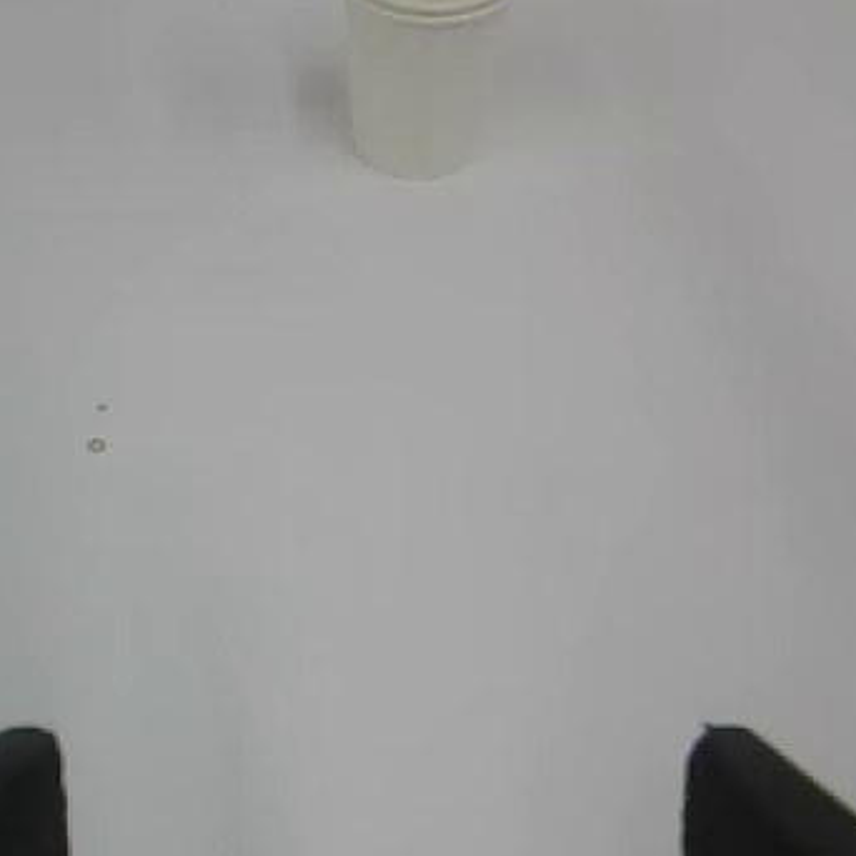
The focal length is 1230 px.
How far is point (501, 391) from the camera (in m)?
0.454
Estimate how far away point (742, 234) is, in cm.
50.8
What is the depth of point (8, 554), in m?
0.406
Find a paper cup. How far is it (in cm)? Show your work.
Location: (424, 58)
Edge pixels: (346, 57), (489, 57)
Apparent span = 489 - 346 = 143 px
Actual span ≈ 5.7 cm
Depth = focal length · actual span / apparent span = 1230 · 5.7 / 143 = 49.0 cm
